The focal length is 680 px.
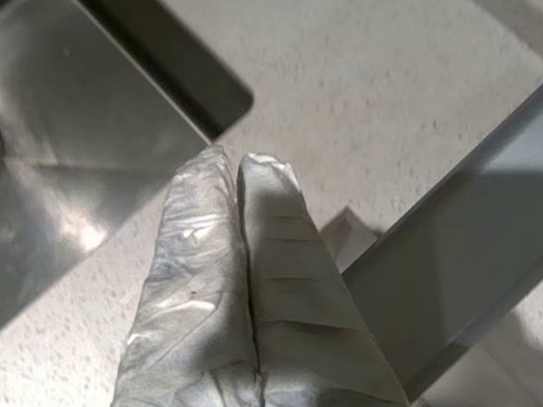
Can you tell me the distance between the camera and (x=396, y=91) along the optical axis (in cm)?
50.3

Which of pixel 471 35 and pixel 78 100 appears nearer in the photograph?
pixel 471 35

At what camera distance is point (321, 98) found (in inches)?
20.07

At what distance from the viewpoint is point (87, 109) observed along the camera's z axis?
781 mm

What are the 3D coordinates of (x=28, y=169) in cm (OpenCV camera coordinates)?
(-28.7, -4.0, 77.1)

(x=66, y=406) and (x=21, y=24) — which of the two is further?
(x=21, y=24)

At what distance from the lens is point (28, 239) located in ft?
2.46

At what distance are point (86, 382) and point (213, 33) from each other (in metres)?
0.28

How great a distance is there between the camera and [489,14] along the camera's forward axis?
1.663 feet

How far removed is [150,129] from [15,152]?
16.9 centimetres

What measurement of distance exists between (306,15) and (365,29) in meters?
0.05

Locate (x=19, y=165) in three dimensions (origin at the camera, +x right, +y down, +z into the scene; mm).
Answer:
(-300, -45, 774)

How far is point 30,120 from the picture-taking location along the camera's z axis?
78.7 cm

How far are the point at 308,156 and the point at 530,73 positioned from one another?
0.16 m

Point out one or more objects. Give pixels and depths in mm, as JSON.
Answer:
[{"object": "steel sink", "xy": [43, 113], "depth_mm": 787}]

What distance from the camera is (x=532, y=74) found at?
49.1 centimetres

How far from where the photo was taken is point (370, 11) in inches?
20.60
